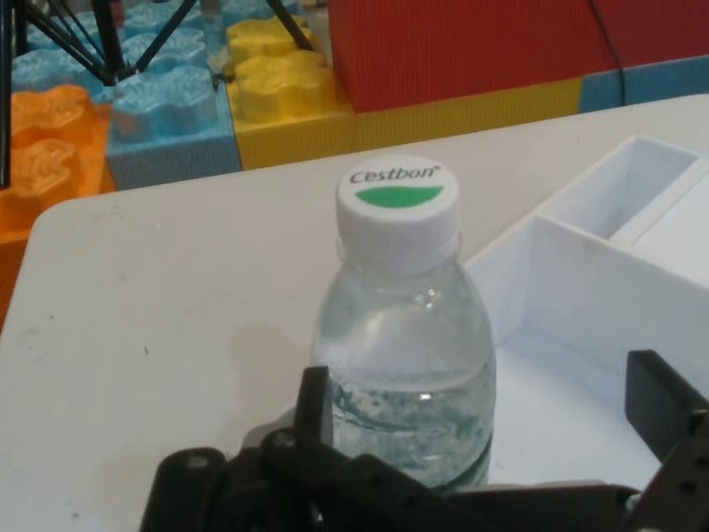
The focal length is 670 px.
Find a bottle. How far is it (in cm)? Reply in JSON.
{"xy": [403, 355], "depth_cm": 17.8}
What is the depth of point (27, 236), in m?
0.640
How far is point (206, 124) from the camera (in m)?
0.789
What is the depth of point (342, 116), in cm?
79.9
